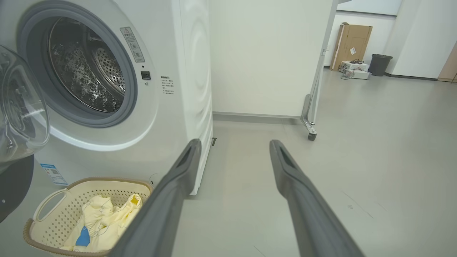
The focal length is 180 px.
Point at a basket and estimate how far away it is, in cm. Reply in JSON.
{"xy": [50, 200], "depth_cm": 47.7}
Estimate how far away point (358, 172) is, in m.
0.84
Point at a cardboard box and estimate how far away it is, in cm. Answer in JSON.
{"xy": [351, 43], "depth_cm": 253.8}
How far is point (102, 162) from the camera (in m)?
0.59
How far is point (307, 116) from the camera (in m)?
1.16
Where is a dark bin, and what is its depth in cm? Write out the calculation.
Pixel: (379, 64)
Opposite edges: (377, 75), (382, 54)
Apparent size = √((382 − 377)² + (75 − 54)²) = 22 px
Physical size ≈ 28.3 cm
Distance from the camera = focal length × physical size ÷ apparent size = 180 × 28.3 ÷ 22 = 231.5 cm
